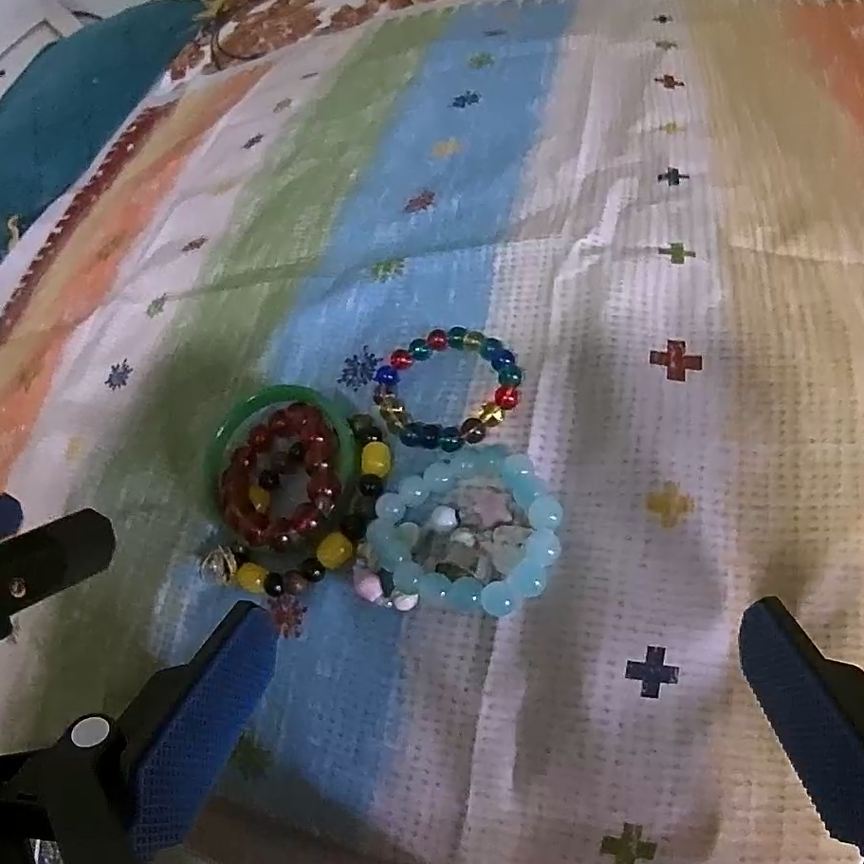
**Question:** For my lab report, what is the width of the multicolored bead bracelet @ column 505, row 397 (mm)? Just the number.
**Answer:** 61

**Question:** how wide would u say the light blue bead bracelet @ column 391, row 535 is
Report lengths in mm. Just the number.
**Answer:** 63

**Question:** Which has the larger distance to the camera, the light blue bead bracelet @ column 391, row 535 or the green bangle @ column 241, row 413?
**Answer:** green bangle

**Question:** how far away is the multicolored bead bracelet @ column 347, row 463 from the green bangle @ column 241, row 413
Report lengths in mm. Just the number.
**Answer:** 69

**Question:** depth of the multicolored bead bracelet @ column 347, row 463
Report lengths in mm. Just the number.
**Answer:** 225

